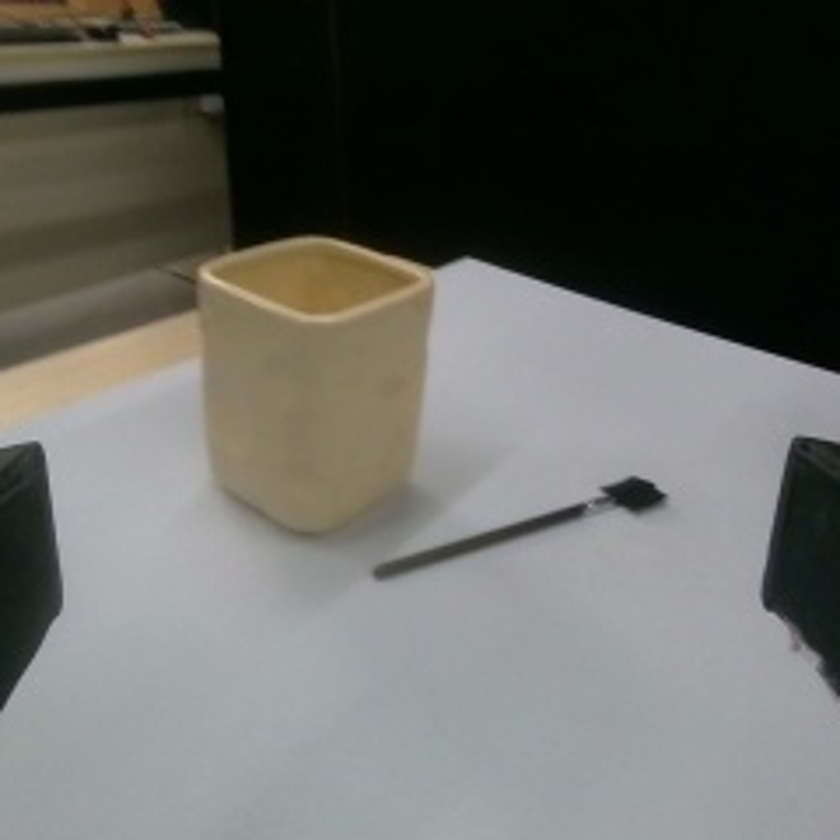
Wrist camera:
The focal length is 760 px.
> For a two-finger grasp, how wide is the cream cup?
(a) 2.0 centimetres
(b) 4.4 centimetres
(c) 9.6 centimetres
(c)
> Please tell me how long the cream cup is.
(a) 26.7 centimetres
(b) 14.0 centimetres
(b)
